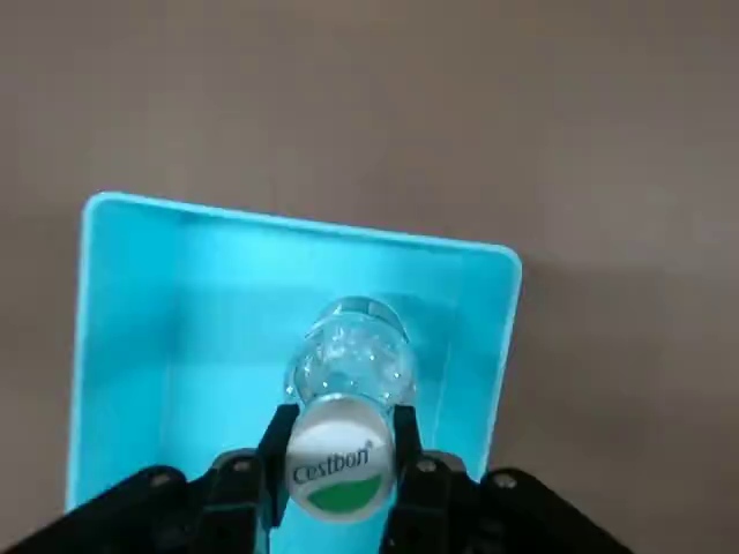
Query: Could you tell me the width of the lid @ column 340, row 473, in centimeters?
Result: 2.9 centimeters
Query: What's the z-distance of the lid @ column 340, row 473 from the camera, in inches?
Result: 4.8 inches
